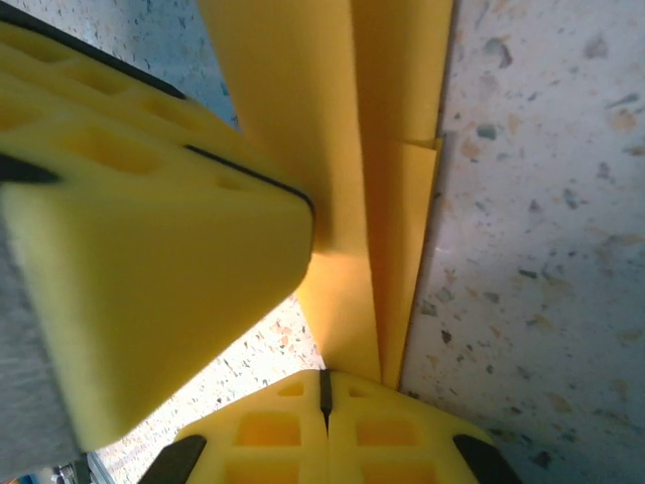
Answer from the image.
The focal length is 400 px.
1. Compute the depth difference, the creased layers at (383,150) minus the surface at (92,413).
(A) 0.5 cm
(B) 1.0 cm
(C) 2.2 cm
(C) 2.2 cm
2. Tell me the distance between the camera and the surface at (514,323).
(A) 3.6 cm
(B) 10.7 cm
(C) 6.2 cm
(D) 18.6 cm
(C) 6.2 cm
3. Judging from the image, how far is the surface at (210,374) from the creased layers at (383,150)?
(A) 44.1 cm
(B) 21.6 cm
(C) 5.2 cm
(D) 10.6 cm
(D) 10.6 cm
4. Tell me which of the surface at (210,374) and the surface at (450,416) sits nearer to the lens.
(A) the surface at (210,374)
(B) the surface at (450,416)
(B) the surface at (450,416)
5. Estimate depth: the surface at (279,437).
(A) 13.8 cm
(B) 7.1 cm
(C) 3.7 cm
(D) 26.7 cm
(B) 7.1 cm
6. distance camera the surface at (178,434)
(A) 13.0 cm
(B) 6.4 cm
(C) 53.8 cm
(D) 26.4 cm
(B) 6.4 cm
7. Not the pixel distance, the real one: how far is the surface at (201,129) from the surface at (514,323)?
(A) 6.1 cm
(B) 3.6 cm
(C) 1.3 cm
(D) 2.1 cm
(A) 6.1 cm
